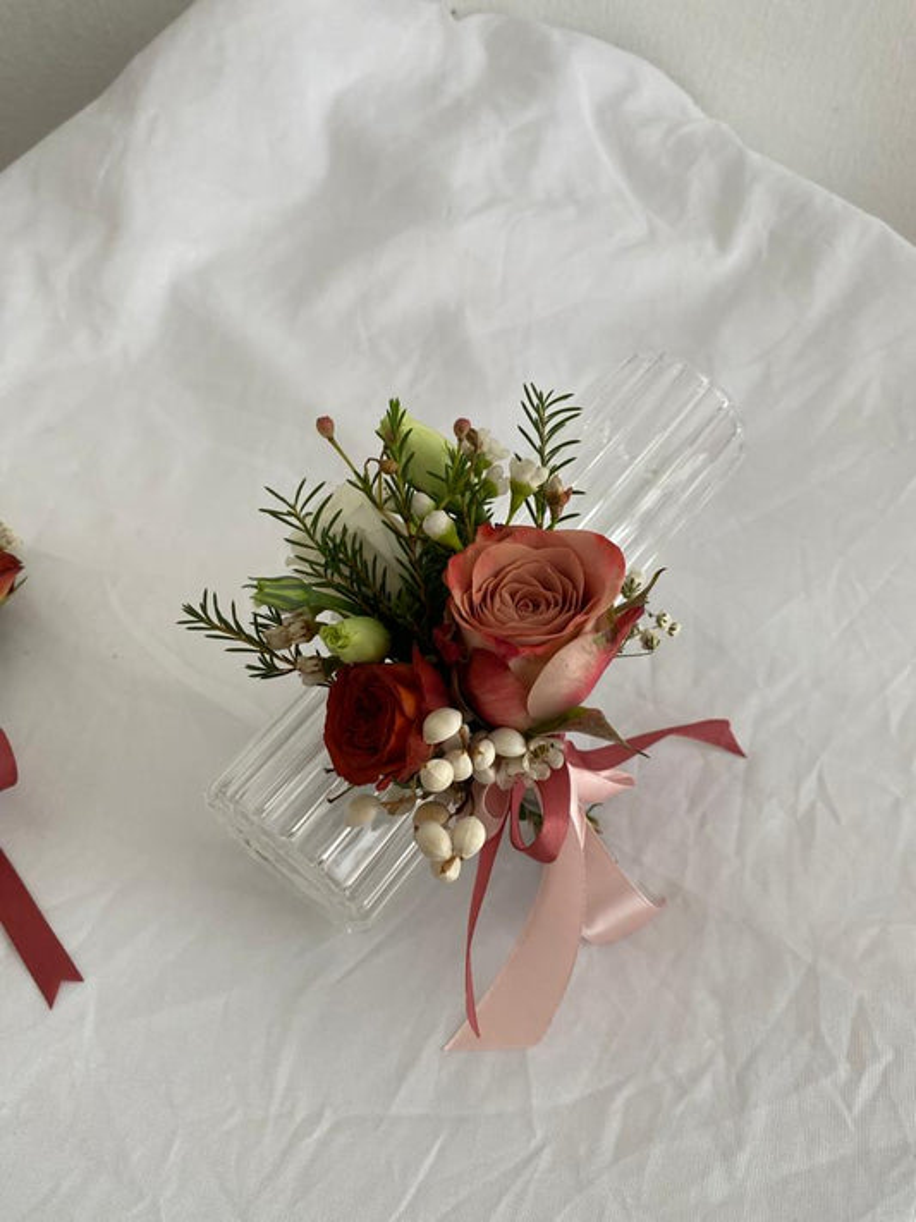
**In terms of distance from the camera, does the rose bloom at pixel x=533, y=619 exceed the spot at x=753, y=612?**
Nope

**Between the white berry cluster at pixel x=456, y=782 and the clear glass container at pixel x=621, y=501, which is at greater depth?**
The clear glass container

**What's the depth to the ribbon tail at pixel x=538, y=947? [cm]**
48.2 centimetres

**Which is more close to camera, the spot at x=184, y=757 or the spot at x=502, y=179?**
The spot at x=184, y=757

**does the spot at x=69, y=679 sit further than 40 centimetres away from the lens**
Yep

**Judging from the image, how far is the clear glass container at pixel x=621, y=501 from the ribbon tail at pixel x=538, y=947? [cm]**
14.0 centimetres

